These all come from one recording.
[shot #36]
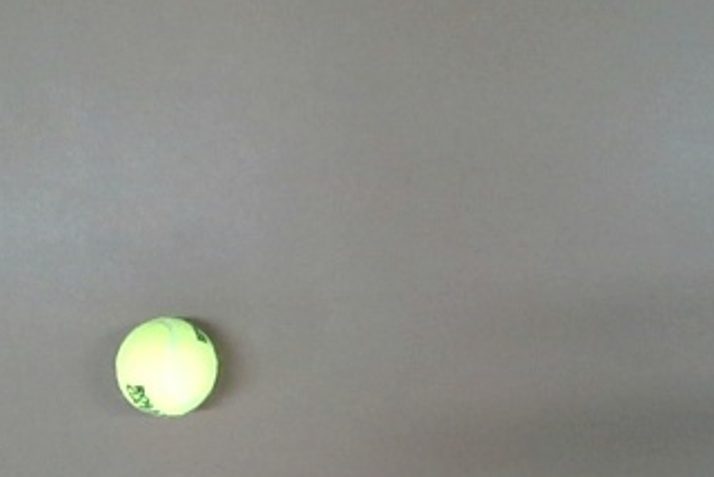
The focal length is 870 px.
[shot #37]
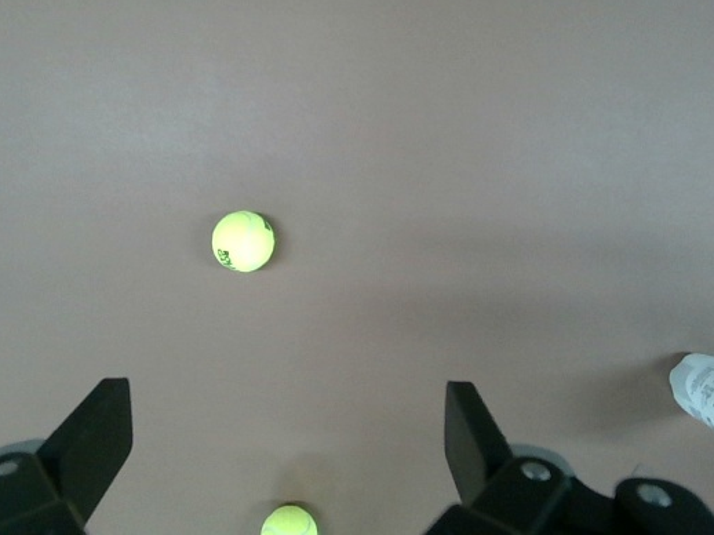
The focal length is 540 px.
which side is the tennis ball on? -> Left
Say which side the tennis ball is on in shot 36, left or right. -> Left
